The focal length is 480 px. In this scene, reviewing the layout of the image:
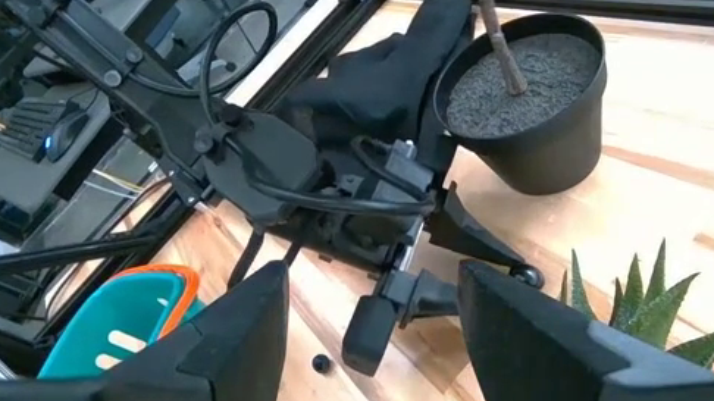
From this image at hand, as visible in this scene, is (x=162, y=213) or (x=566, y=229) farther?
(x=162, y=213)

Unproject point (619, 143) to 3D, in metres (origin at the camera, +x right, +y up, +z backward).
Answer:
(0.207, 0.045, -0.385)

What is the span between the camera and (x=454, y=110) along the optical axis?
1.242 ft

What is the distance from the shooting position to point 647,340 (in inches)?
7.91

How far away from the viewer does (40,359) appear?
625 mm

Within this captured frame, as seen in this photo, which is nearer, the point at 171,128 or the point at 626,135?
the point at 171,128

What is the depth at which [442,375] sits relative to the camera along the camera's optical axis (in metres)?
0.352

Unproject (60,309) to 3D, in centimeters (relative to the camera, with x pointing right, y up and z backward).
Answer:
(-44.9, -16.5, -69.5)

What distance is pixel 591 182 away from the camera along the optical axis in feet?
1.242

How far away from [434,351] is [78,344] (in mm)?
369

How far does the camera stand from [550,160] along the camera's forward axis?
0.344 meters

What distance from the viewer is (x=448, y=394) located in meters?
0.343

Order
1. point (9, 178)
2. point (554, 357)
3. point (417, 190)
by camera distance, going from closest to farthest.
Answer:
point (554, 357), point (417, 190), point (9, 178)

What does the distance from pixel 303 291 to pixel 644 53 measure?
375mm

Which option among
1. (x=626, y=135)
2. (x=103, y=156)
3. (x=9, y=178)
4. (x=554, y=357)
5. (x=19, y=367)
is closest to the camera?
(x=554, y=357)

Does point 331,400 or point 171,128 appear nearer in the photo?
point 171,128

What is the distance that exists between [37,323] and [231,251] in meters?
0.389

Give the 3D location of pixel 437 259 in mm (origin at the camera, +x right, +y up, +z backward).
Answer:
(68, -50, -413)

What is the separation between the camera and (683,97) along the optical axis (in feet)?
1.237

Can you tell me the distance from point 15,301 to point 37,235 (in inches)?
34.47

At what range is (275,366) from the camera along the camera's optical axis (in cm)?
9.1

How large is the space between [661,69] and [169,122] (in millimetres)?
399

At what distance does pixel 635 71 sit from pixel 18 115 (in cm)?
147.6
